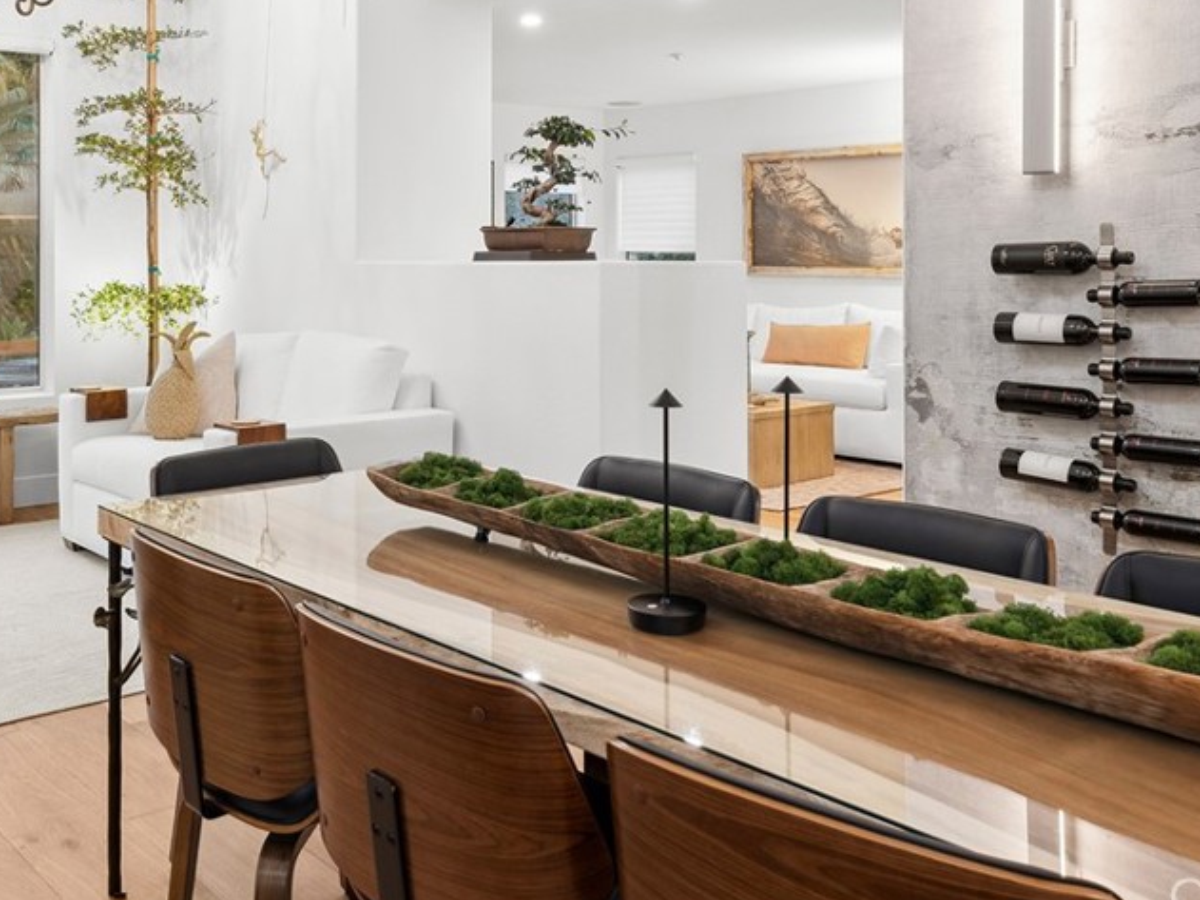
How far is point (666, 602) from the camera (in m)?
1.65
